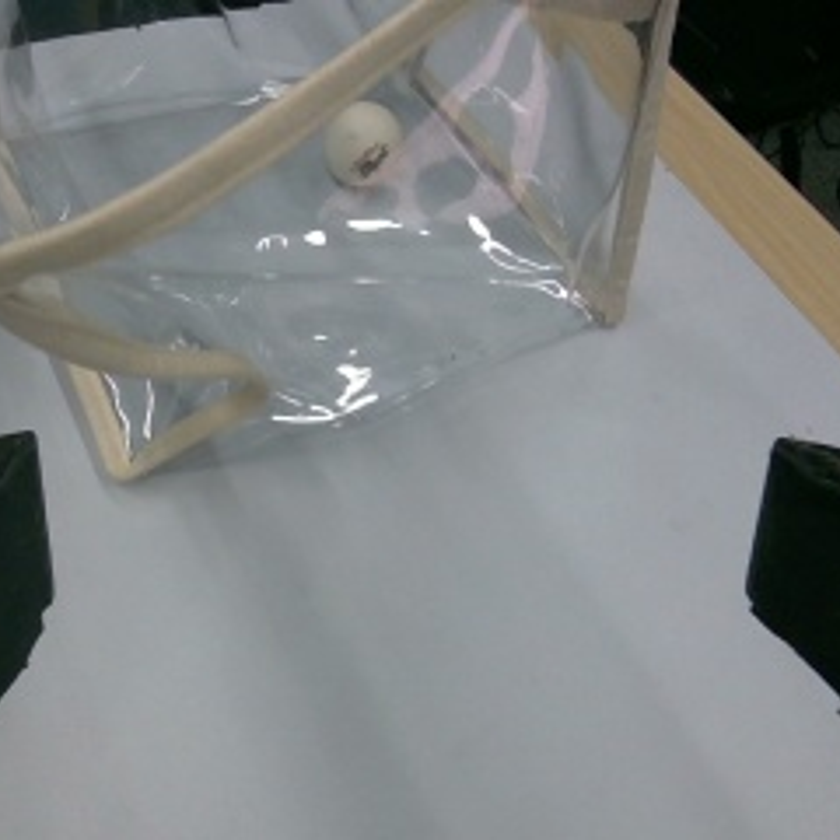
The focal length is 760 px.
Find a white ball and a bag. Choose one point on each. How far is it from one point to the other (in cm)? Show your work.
White ball: pixel (365, 131), depth ~ 41.2 cm
Bag: pixel (288, 201), depth ~ 38.1 cm
Offset in the image plane ~ 6.1 cm
Depth offset = 41.2 - 38.1 = 3.1 cm
Straight-line distance = sqrt(offset in the image plane**2 + depth offset**2) = sqrt(6.1**2 + 3.1**2) = 6.8 cm
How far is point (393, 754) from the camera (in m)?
0.26
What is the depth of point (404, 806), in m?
0.25
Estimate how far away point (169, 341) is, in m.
0.33
